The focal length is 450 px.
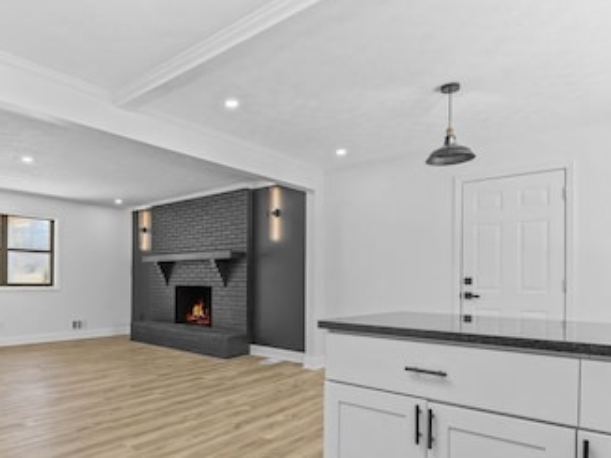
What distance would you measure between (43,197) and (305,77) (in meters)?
5.89

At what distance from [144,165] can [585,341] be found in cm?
493

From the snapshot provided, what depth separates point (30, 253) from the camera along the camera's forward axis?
6.97m

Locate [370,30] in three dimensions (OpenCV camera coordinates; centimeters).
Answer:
(33, -112, 281)

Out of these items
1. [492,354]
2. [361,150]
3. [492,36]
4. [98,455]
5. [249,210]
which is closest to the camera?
[492,354]

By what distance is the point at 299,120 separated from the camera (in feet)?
13.8

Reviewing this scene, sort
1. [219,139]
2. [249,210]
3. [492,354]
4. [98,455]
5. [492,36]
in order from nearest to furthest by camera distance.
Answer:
1. [492,354]
2. [98,455]
3. [492,36]
4. [219,139]
5. [249,210]

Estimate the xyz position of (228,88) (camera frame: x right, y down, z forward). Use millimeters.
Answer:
(-619, -1038, 3443)

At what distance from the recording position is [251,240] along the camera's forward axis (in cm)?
651

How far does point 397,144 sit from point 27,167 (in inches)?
176

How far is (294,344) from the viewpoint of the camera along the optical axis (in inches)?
233

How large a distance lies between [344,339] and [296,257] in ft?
13.8

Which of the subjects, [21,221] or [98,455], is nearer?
[98,455]

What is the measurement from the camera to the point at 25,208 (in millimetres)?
6888

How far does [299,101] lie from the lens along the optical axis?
12.4ft

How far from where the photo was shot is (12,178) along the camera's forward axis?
5.80 m

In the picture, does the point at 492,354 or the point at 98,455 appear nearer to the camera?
the point at 492,354

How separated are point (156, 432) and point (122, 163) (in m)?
3.44

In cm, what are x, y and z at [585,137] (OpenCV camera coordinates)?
(243, -77, 462)

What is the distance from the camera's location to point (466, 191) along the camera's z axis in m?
5.13

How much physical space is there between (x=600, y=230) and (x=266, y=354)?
3.98 meters

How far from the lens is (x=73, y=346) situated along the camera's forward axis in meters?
6.53

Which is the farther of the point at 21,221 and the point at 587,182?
the point at 21,221
